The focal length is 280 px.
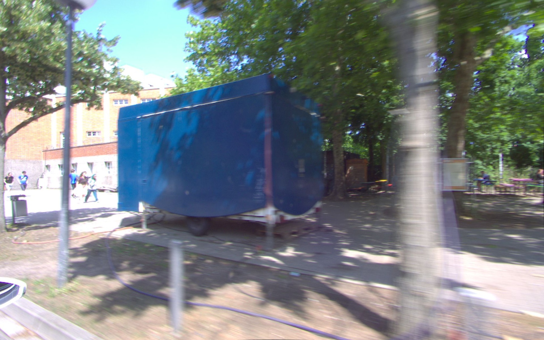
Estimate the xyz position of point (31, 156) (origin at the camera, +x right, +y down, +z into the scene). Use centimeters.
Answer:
(-2603, -196, 3005)

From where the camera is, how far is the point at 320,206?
22.7 ft

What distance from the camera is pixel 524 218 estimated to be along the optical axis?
25.5 feet

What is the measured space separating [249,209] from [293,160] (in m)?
1.30

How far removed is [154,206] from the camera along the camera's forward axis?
6.40 m

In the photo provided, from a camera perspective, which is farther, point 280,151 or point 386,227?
point 386,227

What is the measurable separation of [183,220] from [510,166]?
22.3 meters

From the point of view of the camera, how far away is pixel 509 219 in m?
7.62

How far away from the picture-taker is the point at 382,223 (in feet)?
23.7

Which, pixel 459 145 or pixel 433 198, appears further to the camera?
pixel 459 145

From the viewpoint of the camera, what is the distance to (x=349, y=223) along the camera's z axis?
24.0ft

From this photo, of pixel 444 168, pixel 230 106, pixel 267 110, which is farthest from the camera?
pixel 230 106

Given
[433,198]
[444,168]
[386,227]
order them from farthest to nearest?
[386,227]
[444,168]
[433,198]

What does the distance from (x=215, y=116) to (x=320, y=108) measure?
276 cm

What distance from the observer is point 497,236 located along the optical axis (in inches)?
228

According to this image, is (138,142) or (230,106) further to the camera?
(138,142)

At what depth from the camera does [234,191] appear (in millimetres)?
5220

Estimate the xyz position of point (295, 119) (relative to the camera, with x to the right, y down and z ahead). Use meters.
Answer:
(0.47, -1.10, 5.72)

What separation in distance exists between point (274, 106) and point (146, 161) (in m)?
3.56

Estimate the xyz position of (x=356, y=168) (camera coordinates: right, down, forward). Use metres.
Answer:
(6.27, -0.46, 20.63)

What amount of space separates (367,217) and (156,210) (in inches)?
231

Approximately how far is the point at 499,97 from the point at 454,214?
11773 millimetres

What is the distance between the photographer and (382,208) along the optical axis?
33.9 feet
